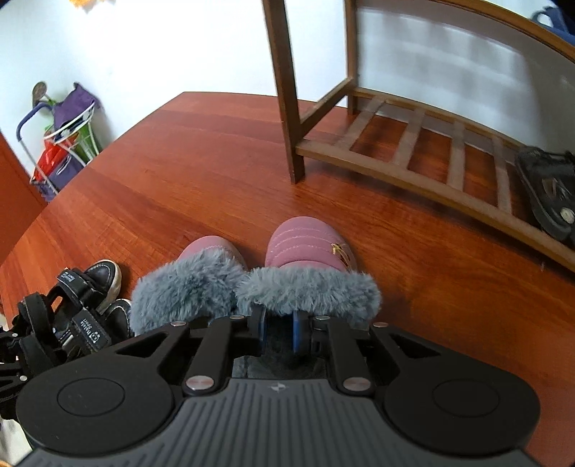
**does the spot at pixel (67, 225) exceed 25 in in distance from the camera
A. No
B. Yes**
A

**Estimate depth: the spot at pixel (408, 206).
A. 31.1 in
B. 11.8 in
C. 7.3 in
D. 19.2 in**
B

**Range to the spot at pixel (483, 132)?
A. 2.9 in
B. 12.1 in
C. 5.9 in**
B

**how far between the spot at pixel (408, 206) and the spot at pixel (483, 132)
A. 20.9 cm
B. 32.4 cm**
A

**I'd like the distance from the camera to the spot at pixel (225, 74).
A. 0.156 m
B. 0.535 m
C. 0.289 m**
B

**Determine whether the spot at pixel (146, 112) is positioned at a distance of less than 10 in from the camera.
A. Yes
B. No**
B

